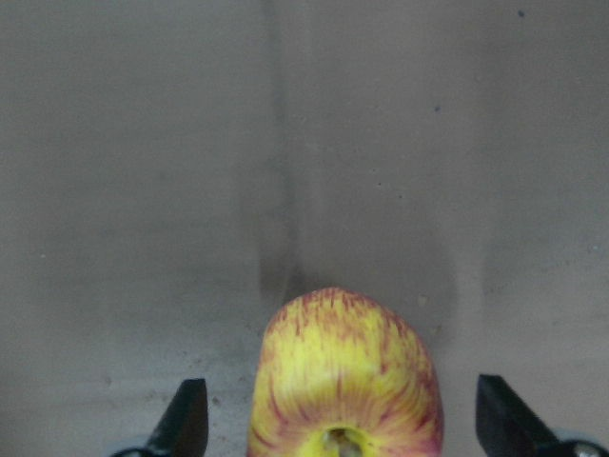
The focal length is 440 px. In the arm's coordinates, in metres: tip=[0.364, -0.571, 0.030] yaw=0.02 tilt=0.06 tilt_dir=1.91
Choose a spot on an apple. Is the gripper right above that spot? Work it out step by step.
Apple: at (345, 387)
Going straight down, the gripper lands at: (339, 388)
Gap right in the image: about 0.000 m
Gap up in the image: about 0.016 m
Image right, in the arm's axes = (cos(yaw), sin(yaw)) = (cos(0.02), sin(0.02)) = (1.000, 0.020)
Image up, in the arm's axes = (-sin(yaw), cos(yaw)) = (-0.020, 1.000)
Move = gap right * image right + gap up * image up = 0.000 * (1.000, 0.020) + 0.016 * (-0.020, 1.000) = (0.000, 0.016) m
New position = tip + move = (0.364, -0.571) + (0.000, 0.016) = (0.364, -0.555) m
Length of the move = sqrt(0.000^2 + 0.016^2) = 0.016 m
Lined up (within 0.02 m)? 0.016 < 0.02, so yes
